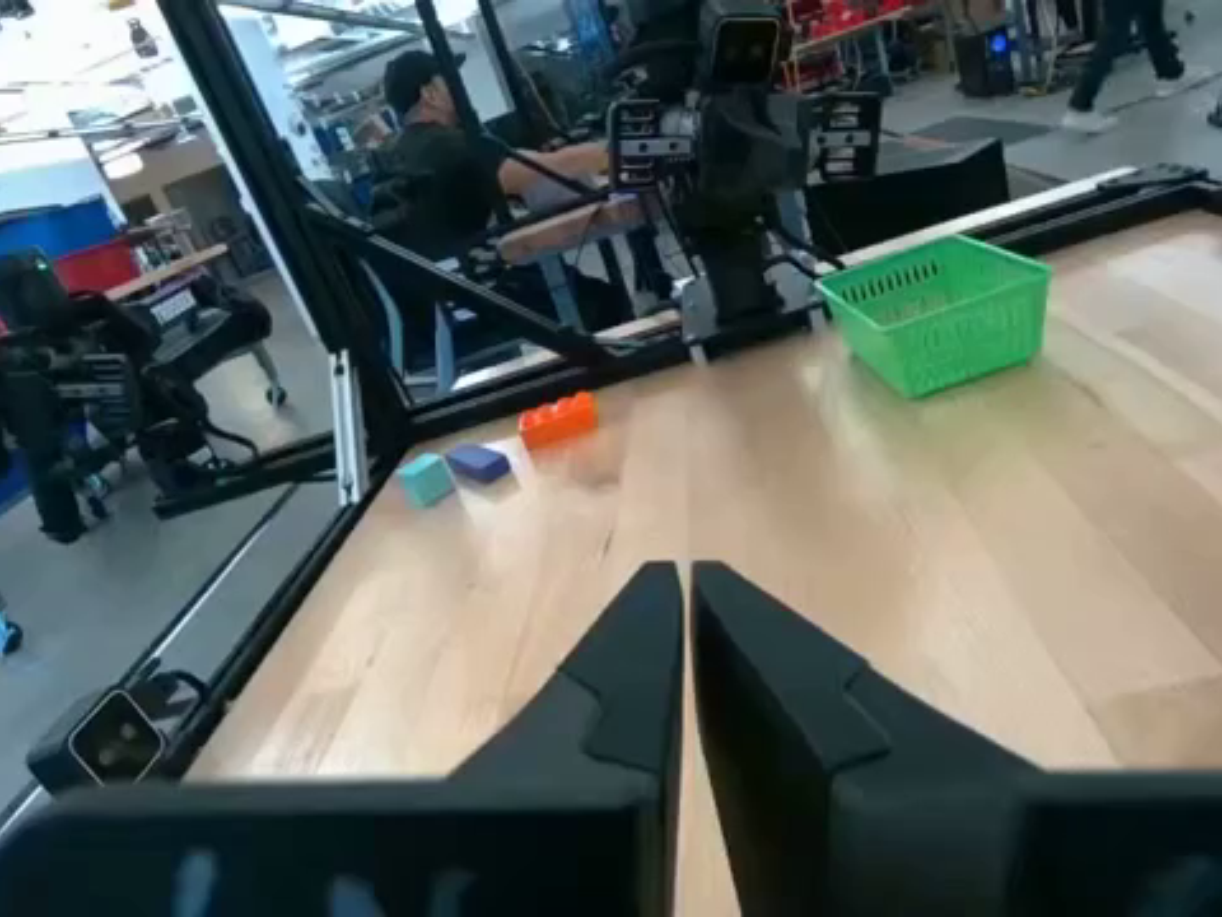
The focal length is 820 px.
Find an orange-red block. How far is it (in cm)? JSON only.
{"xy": [563, 419], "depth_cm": 66.0}
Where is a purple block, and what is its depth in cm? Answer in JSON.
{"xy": [479, 462], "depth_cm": 64.6}
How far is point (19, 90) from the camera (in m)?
4.034
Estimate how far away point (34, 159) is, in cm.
412.1
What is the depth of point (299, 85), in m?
4.632
